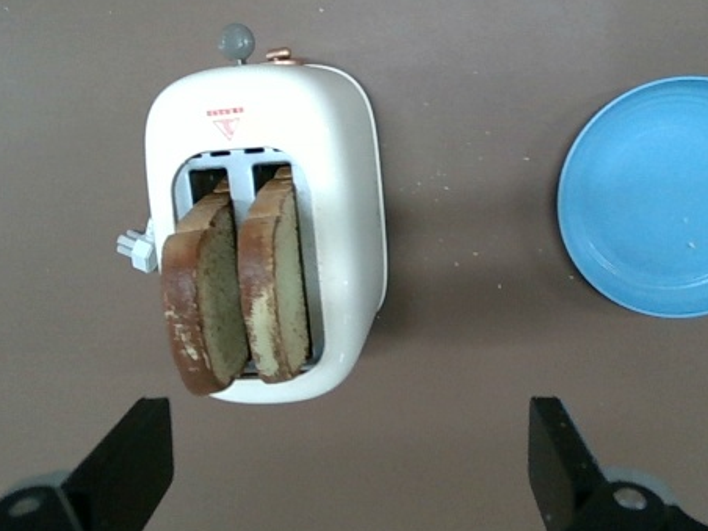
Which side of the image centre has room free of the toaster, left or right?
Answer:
right
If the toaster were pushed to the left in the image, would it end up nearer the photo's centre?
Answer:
no
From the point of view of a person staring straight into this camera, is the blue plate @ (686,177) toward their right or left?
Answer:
left
